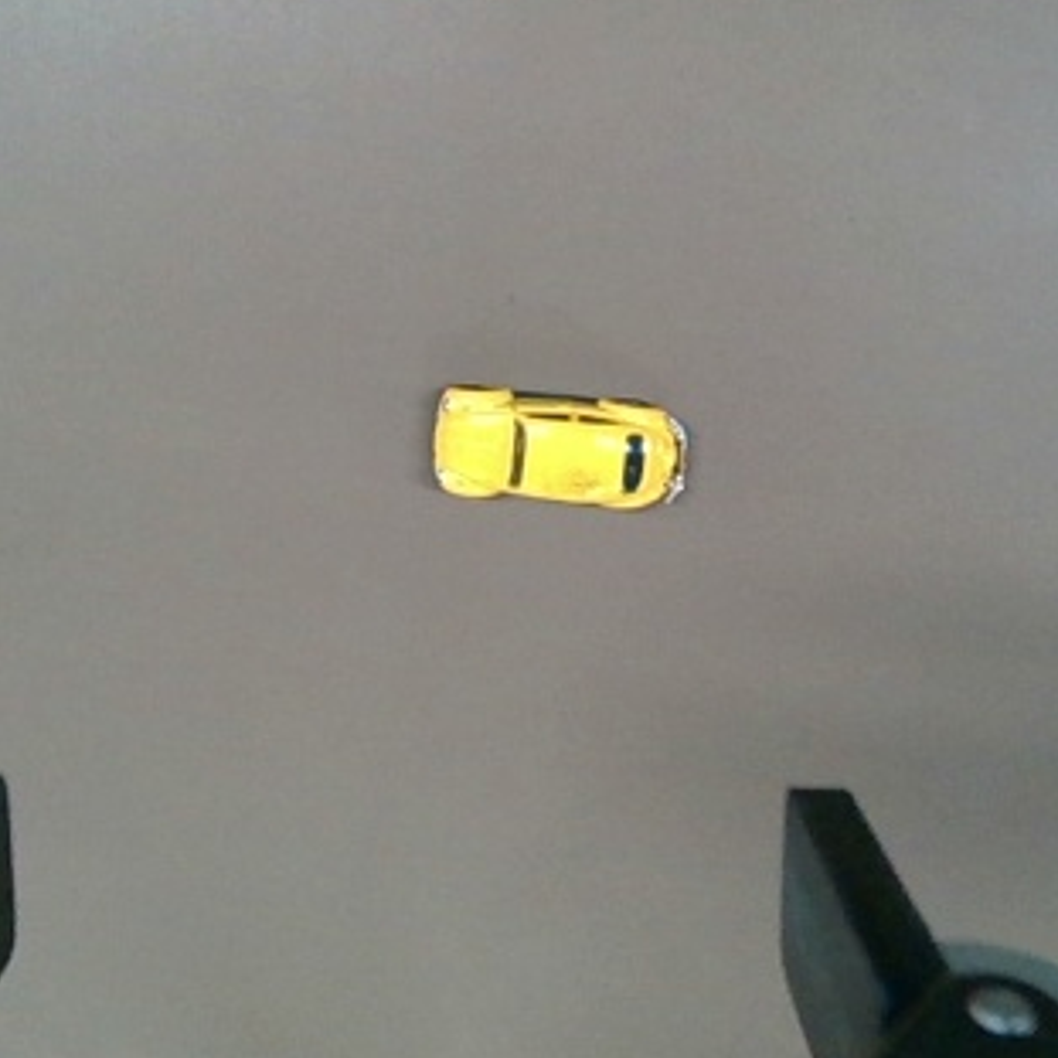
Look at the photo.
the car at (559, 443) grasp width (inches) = 1.8
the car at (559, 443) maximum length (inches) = 4.4
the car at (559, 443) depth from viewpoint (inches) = 22.2
